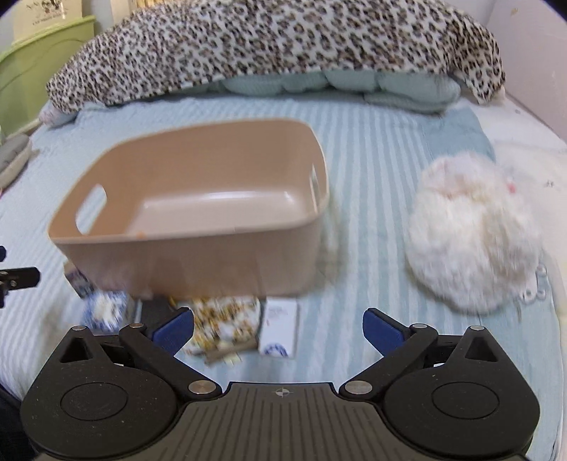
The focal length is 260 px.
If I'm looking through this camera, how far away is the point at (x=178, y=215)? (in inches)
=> 14.3 inches
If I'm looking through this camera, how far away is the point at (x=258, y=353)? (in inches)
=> 9.4 inches
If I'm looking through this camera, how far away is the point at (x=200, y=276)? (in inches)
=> 8.8 inches
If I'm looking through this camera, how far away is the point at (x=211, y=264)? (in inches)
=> 8.3 inches
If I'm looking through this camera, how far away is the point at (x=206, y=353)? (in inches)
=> 9.0 inches
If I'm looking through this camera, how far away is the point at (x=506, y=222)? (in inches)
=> 6.8 inches
